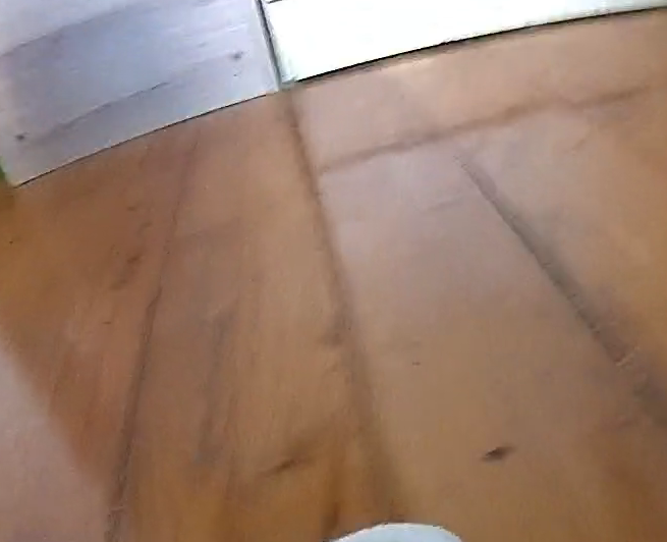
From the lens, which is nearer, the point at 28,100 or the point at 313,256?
the point at 313,256

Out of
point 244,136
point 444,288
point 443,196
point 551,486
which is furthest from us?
point 244,136

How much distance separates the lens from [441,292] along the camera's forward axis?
0.454m

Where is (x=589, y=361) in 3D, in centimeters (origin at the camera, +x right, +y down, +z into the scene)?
(12.6, 4.3, 36.0)

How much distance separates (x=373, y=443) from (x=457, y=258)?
0.174 metres

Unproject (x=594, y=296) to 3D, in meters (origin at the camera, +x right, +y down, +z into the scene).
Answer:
(0.145, 0.012, 0.407)

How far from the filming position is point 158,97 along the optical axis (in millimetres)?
1057

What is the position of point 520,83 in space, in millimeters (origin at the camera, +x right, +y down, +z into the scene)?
(199, -213, 808)

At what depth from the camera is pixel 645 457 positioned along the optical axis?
293 mm

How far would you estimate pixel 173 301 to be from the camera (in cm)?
55.0

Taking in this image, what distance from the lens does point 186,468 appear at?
37.4 centimetres

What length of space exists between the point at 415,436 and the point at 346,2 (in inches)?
32.20

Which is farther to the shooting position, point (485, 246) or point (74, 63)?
point (74, 63)

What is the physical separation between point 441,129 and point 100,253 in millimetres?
339

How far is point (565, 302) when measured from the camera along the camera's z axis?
41.2cm

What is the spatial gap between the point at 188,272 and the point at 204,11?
1.858 ft

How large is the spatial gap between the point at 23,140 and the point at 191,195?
1.535 ft

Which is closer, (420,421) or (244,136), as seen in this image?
(420,421)

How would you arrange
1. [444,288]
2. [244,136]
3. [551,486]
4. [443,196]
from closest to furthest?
[551,486]
[444,288]
[443,196]
[244,136]

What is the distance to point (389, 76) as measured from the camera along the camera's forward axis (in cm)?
96.6

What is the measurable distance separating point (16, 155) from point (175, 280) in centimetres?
63.5

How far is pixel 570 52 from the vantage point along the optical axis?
89.2 cm

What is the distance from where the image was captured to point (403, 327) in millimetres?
431
